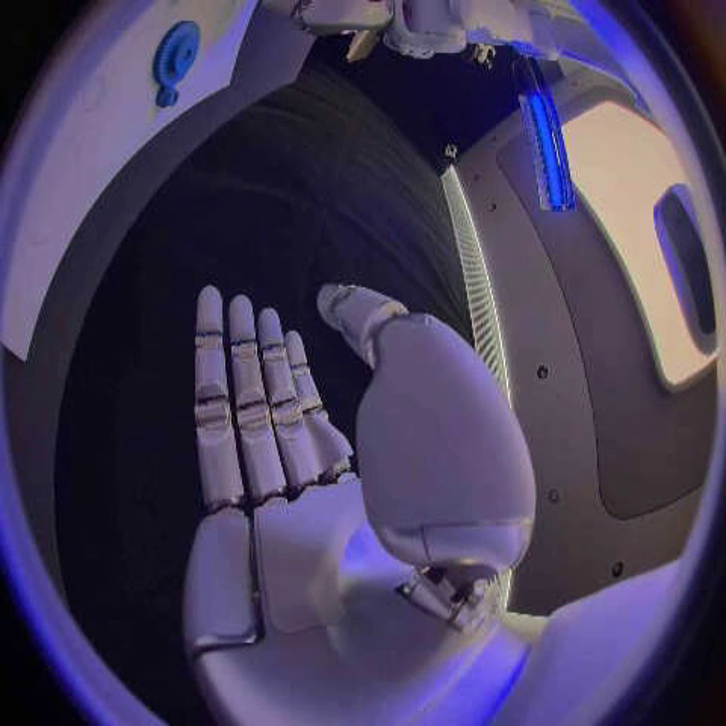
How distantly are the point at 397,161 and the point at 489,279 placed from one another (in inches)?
49.03

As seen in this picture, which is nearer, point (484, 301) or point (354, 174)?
point (354, 174)

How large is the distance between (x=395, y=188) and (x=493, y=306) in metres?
1.205

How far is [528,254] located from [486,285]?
479 millimetres

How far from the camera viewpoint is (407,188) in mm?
1506

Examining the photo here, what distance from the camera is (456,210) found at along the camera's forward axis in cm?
204.6

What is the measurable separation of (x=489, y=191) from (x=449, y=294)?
1.209 metres

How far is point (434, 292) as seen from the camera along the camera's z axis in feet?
4.696

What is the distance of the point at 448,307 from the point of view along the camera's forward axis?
1.543m

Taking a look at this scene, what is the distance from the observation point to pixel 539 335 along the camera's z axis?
4.034 feet

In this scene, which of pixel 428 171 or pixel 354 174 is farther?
pixel 428 171

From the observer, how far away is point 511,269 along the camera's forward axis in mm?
1458

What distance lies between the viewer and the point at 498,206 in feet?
5.140

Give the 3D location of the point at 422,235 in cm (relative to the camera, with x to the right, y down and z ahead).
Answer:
(53.0, -82.5, 149.6)

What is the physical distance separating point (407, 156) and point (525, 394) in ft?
6.950

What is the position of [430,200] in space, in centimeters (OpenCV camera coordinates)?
(74.4, -132.6, 177.1)

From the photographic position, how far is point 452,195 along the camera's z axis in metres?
2.084

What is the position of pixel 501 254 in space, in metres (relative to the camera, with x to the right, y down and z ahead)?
(1.364, -0.811, 1.554)

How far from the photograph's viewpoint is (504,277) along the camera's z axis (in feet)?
5.016

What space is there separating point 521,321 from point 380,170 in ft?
4.933
